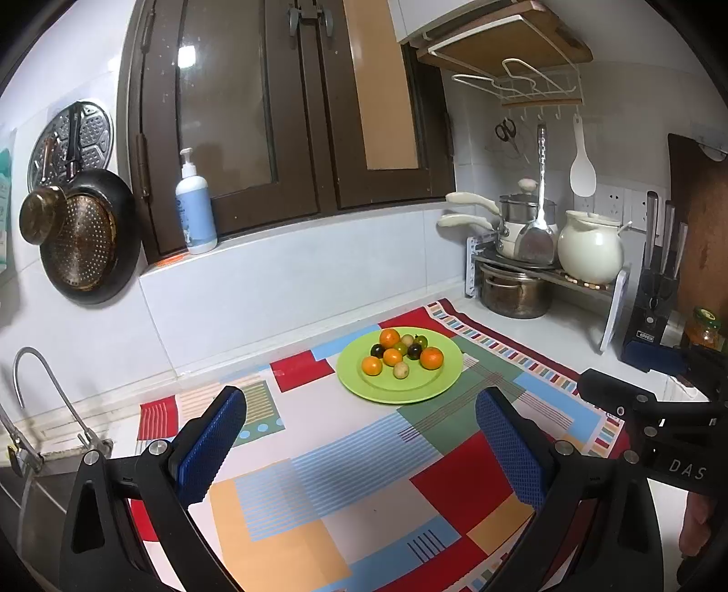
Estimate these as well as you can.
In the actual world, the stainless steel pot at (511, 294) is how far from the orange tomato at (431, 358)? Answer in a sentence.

The actual distance between the stainless steel pot at (511, 294) and the orange tomato at (431, 358) is close to 10.8 inches.

